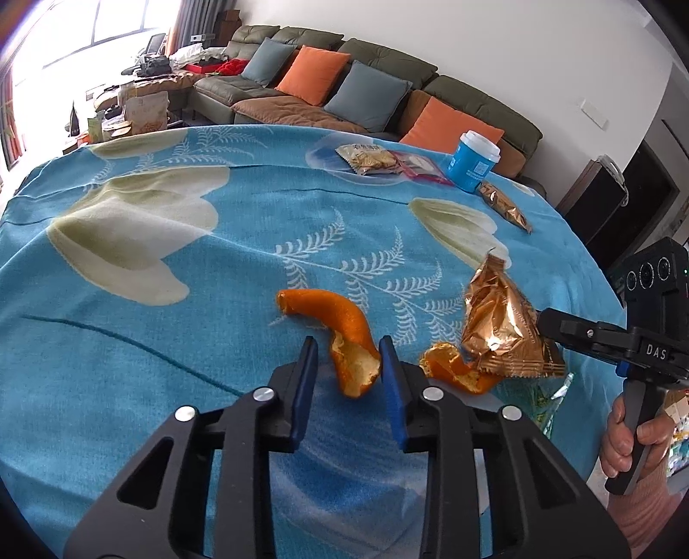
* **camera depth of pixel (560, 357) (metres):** 0.118
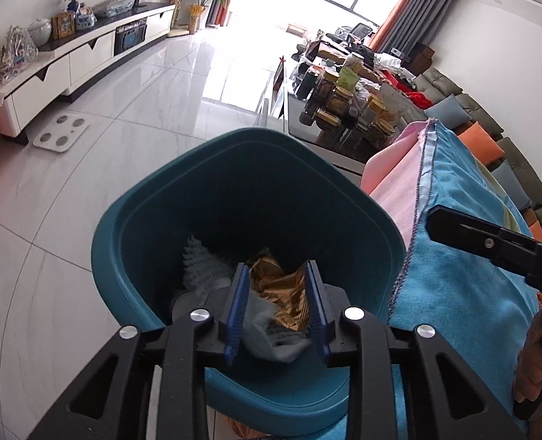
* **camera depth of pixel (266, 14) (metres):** 3.067
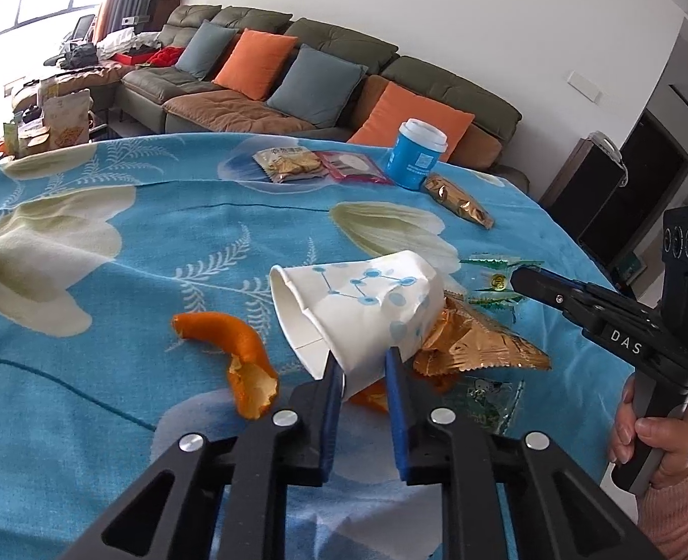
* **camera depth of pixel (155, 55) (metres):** 1.392
